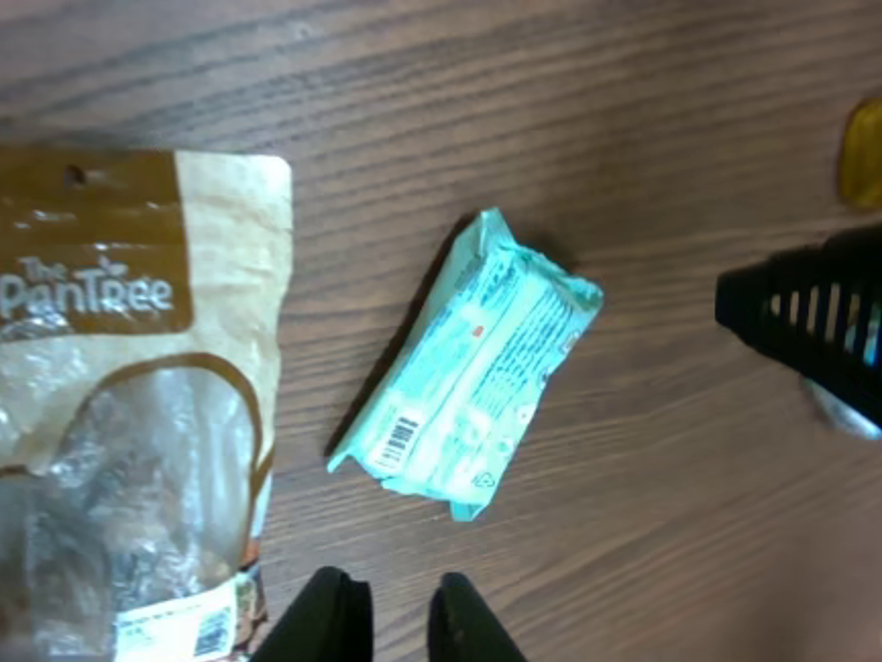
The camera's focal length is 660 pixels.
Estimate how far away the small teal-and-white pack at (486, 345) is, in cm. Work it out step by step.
Actual size: about 12.0 cm
Edge pixels: (404, 491), (539, 254)
Size in pixels = sqrt((539 - 404)^2 + (491 - 254)^2) = 273 px
Depth = focal length * actual size / size in pixels = 660 * 12.0 / 273 = 29.0 cm
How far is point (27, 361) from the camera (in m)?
0.21
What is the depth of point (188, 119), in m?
0.24
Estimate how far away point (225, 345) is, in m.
0.24
